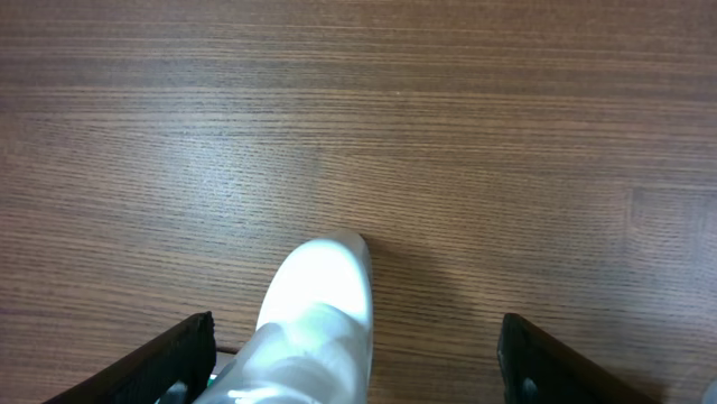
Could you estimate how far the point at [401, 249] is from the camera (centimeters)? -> Roughly 19.1 centimeters.
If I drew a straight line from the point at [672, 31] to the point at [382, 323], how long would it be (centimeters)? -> Somewhere around 21.9 centimeters.
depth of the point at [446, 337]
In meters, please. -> 0.188 meters, roughly.
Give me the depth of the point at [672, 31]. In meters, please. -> It's roughly 0.193 meters from the lens.
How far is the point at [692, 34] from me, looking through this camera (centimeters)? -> I'd say 19.2 centimeters.
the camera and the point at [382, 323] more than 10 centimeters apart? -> yes
